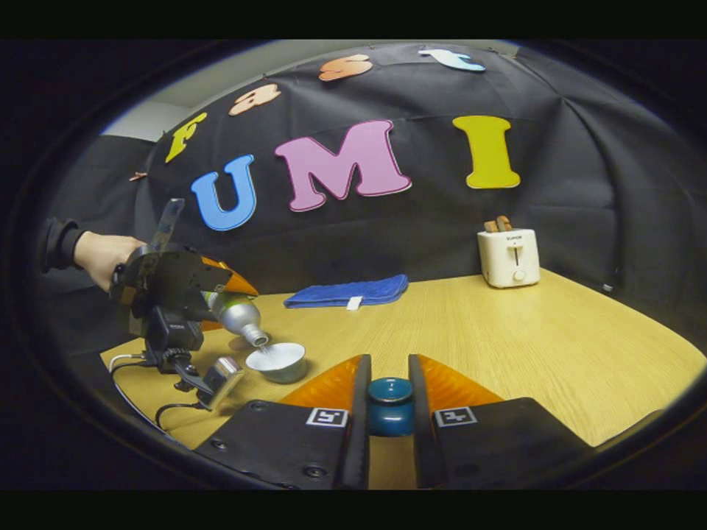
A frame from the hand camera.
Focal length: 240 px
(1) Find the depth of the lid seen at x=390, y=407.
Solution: Its depth is about 0.091m.
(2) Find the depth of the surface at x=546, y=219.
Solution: Its depth is about 0.484m.
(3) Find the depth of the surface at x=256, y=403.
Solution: Its depth is about 0.074m.
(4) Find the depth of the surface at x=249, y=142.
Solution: Its depth is about 0.704m.
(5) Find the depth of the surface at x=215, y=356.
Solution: Its depth is about 0.409m.
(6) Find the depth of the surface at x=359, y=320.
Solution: Its depth is about 0.501m.
